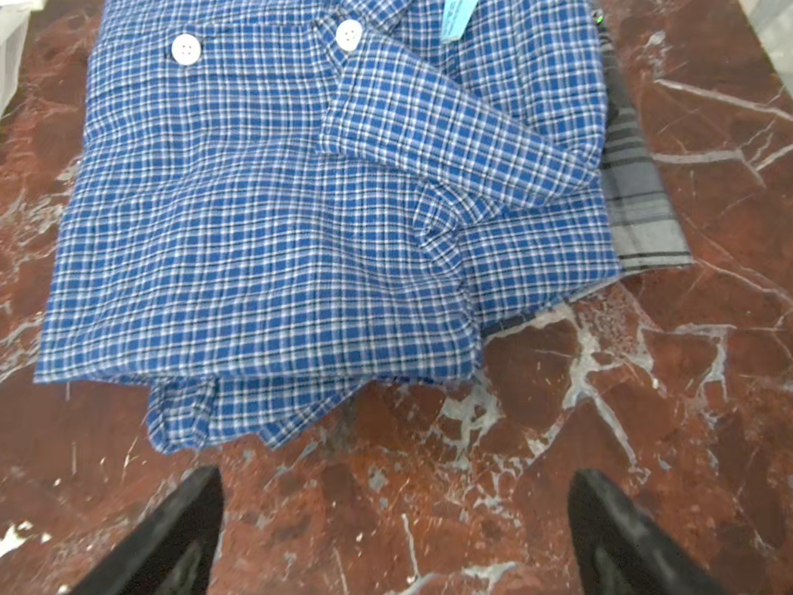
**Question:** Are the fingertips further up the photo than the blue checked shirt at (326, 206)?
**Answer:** No.

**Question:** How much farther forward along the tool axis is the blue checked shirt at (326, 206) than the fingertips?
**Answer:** Roughly 0.098 m.

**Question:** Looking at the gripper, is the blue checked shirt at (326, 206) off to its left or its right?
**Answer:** The blue checked shirt at (326, 206)? left.

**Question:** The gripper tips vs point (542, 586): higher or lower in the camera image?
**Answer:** In the camera image, the gripper tips appear higher than point (542, 586).

